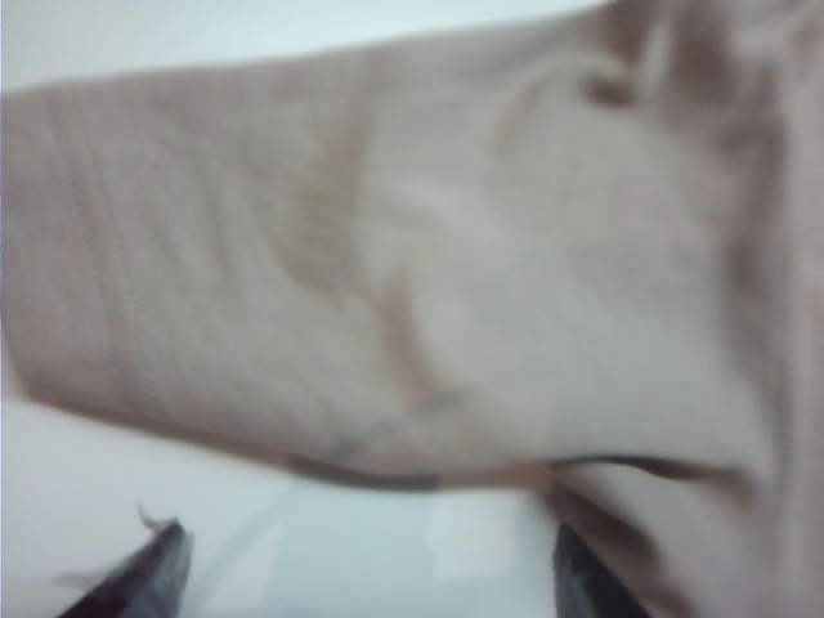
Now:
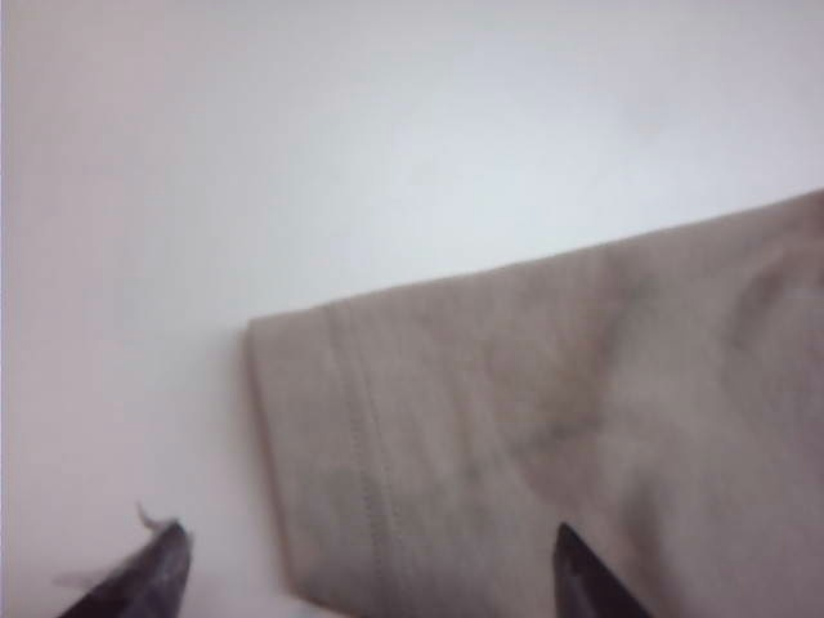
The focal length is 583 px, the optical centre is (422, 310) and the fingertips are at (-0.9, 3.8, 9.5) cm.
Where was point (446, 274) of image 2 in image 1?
[191, 62]
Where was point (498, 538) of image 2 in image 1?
[252, 322]
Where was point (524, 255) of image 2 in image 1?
[281, 48]
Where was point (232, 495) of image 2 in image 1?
out of view
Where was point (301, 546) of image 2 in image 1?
[23, 336]
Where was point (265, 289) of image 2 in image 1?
out of view
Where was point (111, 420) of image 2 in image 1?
out of view
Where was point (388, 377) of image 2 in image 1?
[122, 162]
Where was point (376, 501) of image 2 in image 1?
[110, 287]
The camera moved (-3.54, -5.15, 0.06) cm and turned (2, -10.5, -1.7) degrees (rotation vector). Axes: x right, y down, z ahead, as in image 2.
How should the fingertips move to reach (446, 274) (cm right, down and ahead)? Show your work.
Same point in image 1: (191, 62)
Lens distortion: small
With the camera's turn undone = (191, 62) rotated by (-2, 10.5, 1.7) degrees = (316, 93)
Disparity in y = 93 − 274 = -181 px
Pixels from centre = 93 − 310 = -217 px
Depth = (focal length × move down − pixels from centre × move ahead) / disparity = (583 × (-5.15) − (-217) × 0.06) / (-181) = (-3002.45 − (-13.02)) / (-181) = -2989.43 / (-181) = 16.5 cm
Right of the camera = (x − centre x) × depth / focal length = (446 − 422) × 16.5 / 583 = 0.7 cm
Down from the camera = (y − centre y) × depth / focal length = (274 − 310) × 16.5 / 583 = -1.0 cm
Offset = (right, down, depth) − fingertips = (0.7, -1.0, 16.5) − (-0.9, 3.8, 9.5) = (1.6, -4.8, 7.0) cm
Between the fingers? no
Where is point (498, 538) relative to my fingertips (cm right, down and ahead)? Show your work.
Same point in image 1: (252, 322)
Lens distortion: small
With the camera's turn undone = (252, 322) rotated by (-2, 10.5, 1.7) degrees = (363, 338)
Disparity in y = 338 − 538 = -200 px
Pixels from centre = 338 − 310 = 28 px
Depth = (focal length × move down − pixels from centre × move ahead) / disparity = (583 × (-5.15) − 28 × 0.06) / (-200) = (-3002.45 − 1.68) / (-200) = -3004.13 / (-200) = 15.0 cm
Right of the camera = (x − centre x) × depth / focal length = (498 − 422) × 15.0 / 583 = 2.0 cm
Down from the camera = (y − centre y) × depth / focal length = (538 − 310) × 15.0 / 583 = 5.9 cm
Offset = (right, down, depth) − fingertips = (2.0, 5.9, 15.0) − (-0.9, 3.8, 9.5) = (2.9, 2.1, 5.5) cm
Between the fingers? no
